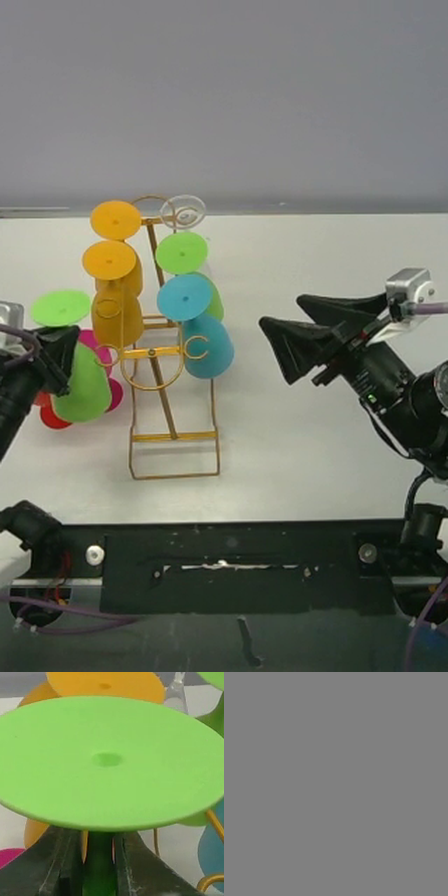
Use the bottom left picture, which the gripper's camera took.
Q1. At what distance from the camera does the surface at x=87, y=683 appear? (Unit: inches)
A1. Estimated at 9.5 in.

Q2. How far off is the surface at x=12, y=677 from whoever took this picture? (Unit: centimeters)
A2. About 75.1 cm.

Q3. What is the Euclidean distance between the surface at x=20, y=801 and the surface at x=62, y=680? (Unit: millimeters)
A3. 157 mm

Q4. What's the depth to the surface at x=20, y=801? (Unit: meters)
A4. 0.094 m or so.

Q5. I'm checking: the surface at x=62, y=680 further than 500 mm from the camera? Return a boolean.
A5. false

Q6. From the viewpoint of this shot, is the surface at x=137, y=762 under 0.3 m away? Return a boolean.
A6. true

